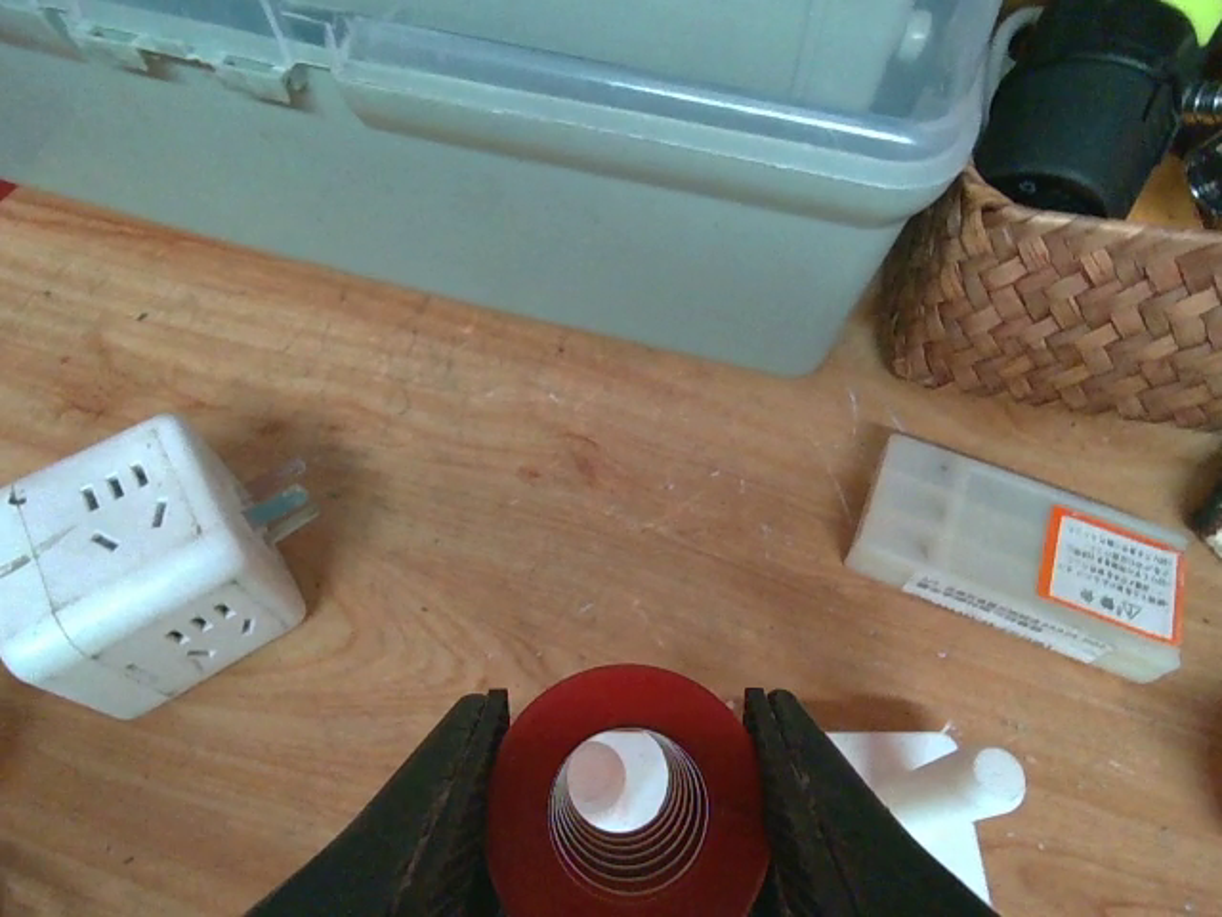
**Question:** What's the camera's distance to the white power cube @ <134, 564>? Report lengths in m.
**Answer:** 0.182 m

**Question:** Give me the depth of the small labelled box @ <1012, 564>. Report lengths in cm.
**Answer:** 22.9 cm

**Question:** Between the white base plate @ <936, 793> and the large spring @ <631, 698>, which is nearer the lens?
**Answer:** the large spring

